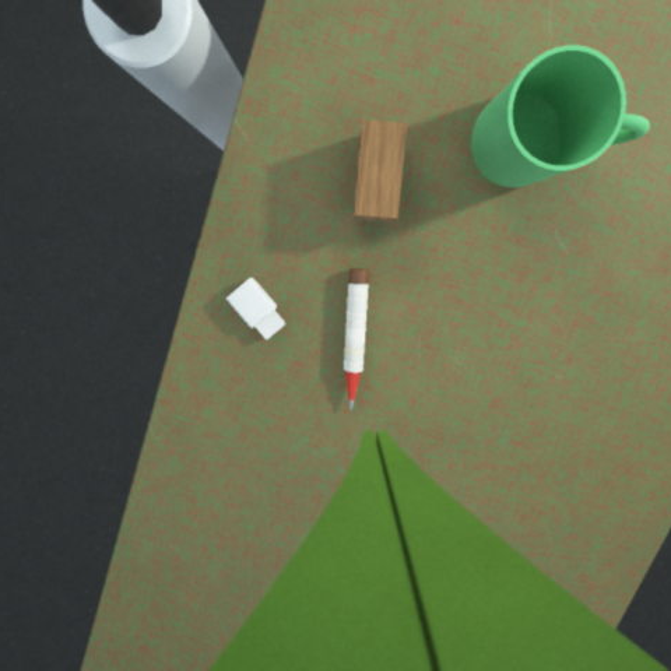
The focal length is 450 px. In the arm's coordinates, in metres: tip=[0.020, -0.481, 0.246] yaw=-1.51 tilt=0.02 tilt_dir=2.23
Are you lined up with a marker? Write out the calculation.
Marker: pixel (355, 329)
Going straight down, the gripper lands at: (351, 311)
Error right in the picture ≈ 0.003 m
Error up in the picture ≈ -0.016 m
Picture right, in the arm's axes = (cos(yaw), sin(yaw)) = (cos(-1.51), sin(-1.51)) = (0.061, -0.998)
Picture up, in the arm's axes = (-sin(yaw), cos(yaw)) = (0.998, 0.061)
Move = error right × picture right + error up × picture up = 0.003 × (0.061, -0.998) + (-0.016) × (0.998, 0.061) = (-0.016, -0.004) m
New position = tip + move = (0.020, -0.481) + (-0.016, -0.004) = (0.004, -0.485) m
Length of the move = √((-0.016)² + (-0.004)²) = 0.016 m
Lined up (within 0.02 m)? 0.016 < 0.02, so yes
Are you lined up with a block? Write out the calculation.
Block: pixel (379, 171)
Going straight down, the gripper lands at: (351, 311)
Error right in the picture ≈ 0.022 m
Error up in the picture ≈ 0.116 m
Picture right, in the arm's axes = (cos(yaw), sin(yaw)) = (cos(-1.51), sin(-1.51)) = (0.061, -0.998)
Picture up, in the arm's axes = (-sin(yaw), cos(yaw)) = (0.998, 0.061)
Move = error right × picture right + error up × picture up = 0.022 × (0.061, -0.998) + 0.116 × (0.998, 0.061) = (0.117, -0.015) m
New position = tip + move = (0.020, -0.481) + (0.117, -0.015) = (0.137, -0.496) m
Length of the move = √(0.117² + (-0.015)²) = 0.118 m
Lined up (within 0.02 m)? 0.118 ≥ 0.02, so no
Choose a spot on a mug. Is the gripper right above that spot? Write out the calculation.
Mug: pixel (554, 118)
Going straight down, the gripper lands at: (351, 311)
Error right in the picture ≈ 0.176 m
Error up in the picture ≈ 0.164 m
Picture right, in the arm's axes = (cos(yaw), sin(yaw)) = (cos(-1.51), sin(-1.51)) = (0.061, -0.998)
Picture up, in the arm's axes = (-sin(yaw), cos(yaw)) = (0.998, 0.061)
Move = error right × picture right + error up × picture up = 0.176 × (0.061, -0.998) + 0.164 × (0.998, 0.061) = (0.174, -0.166) m
New position = tip + move = (0.020, -0.481) + (0.174, -0.166) = (0.194, -0.647) m
Length of the move = √(0.174² + (-0.166)²) = 0.240 m
Lined up (within 0.02 m)? 0.240 ≥ 0.02, so no
